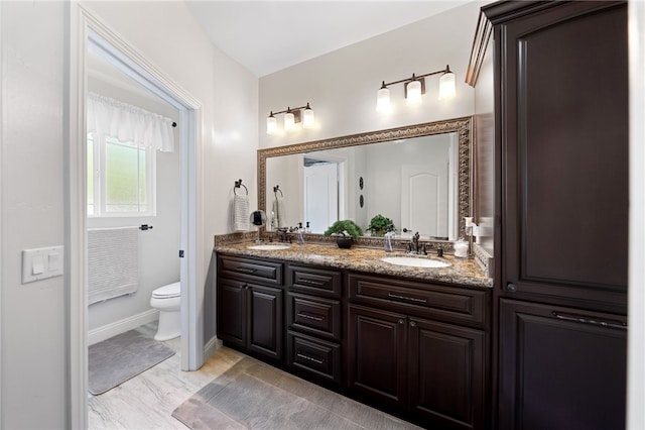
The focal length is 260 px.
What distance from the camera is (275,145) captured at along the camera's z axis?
281 cm

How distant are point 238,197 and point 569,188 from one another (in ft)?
7.72

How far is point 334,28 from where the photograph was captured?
2.17 m

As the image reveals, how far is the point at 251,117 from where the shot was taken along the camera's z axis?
2807 mm

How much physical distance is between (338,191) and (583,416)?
198 centimetres

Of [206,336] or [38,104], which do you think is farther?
[206,336]

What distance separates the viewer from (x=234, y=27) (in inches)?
84.2

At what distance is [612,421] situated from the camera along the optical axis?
1.01 meters

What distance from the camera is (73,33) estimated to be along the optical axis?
1047 millimetres

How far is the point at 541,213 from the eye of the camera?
1.12 metres

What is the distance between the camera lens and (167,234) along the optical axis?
3029 mm

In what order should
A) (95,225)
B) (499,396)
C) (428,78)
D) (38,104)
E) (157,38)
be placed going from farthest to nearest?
(95,225) → (428,78) → (157,38) → (499,396) → (38,104)

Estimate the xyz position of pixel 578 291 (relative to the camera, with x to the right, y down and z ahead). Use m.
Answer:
(1.03, 0.31, 1.06)

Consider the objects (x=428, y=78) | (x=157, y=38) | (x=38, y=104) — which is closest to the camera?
(x=38, y=104)

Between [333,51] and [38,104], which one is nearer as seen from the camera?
[38,104]

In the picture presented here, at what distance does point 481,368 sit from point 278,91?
9.27ft

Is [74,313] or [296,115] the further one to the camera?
[296,115]

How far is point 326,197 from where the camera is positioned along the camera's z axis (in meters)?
2.54

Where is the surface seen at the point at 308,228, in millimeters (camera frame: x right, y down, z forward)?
(-137, 137, 2648)

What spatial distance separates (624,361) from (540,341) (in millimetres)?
244

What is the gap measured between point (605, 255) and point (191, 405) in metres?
2.28

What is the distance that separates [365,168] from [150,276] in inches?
101

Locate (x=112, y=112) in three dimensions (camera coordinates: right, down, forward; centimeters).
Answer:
(-198, -96, 247)
